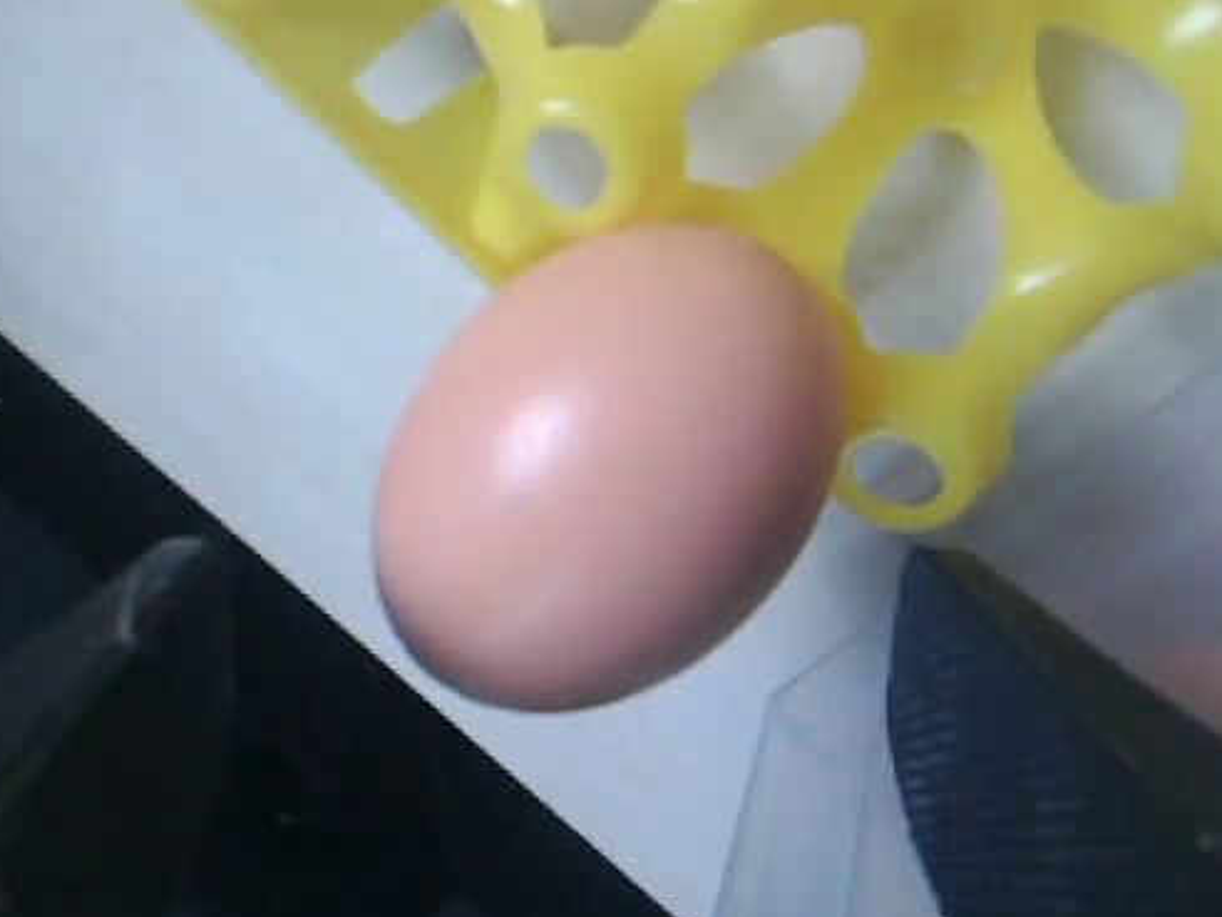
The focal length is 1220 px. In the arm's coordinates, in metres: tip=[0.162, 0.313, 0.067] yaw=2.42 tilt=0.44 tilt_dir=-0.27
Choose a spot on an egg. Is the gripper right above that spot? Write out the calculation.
Egg: pixel (614, 453)
Going straight down, the gripper lands at: (762, 291)
Gap right in the image ≈ 0.005 m (measured parallel to the ground, though from here the point appears left of the landing spot)
Gap up in the image ≈ 0.026 m (measured parallel to the ground, though from here the point appears below the landing spot)
Image right, in the arm's axes = (cos(yaw), sin(yaw)) = (cos(2.42), sin(2.42)) = (-0.751, 0.661)
Image up, in the arm's axes = (-sin(yaw), cos(yaw)) = (-0.661, -0.751)
Move = gap right × image right + gap up × image up = 0.005 × (-0.751, 0.661) + 0.026 × (-0.661, -0.751) = (-0.021, -0.016) m
New position = tip + move = (0.162, 0.313) + (-0.021, -0.016) = (0.141, 0.297) m
Length of the move = √((-0.021)² + (-0.016)²) = 0.026 m
Lined up (within 0.02 m)? 0.026 ≥ 0.02, so no
